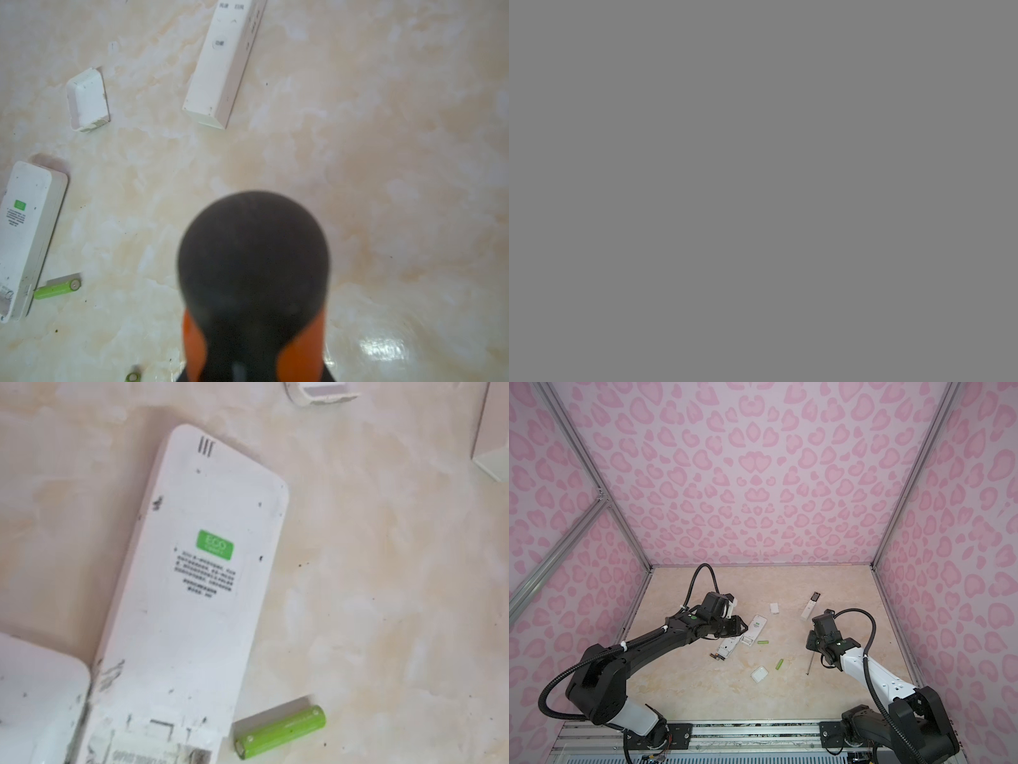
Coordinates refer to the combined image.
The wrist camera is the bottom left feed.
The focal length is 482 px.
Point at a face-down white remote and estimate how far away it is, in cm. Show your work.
Pixel: (191, 616)
Edges: (107, 611), (250, 648)
Size in pixels = √((250 - 107)² + (648 - 611)²) = 148 px
Physical size ≈ 5.6 cm
Distance = focal length × physical size / size in pixels = 482 × 5.6 / 148 = 18.2 cm
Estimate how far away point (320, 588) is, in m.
0.232
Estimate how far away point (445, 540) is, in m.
0.277
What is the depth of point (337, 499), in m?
0.237
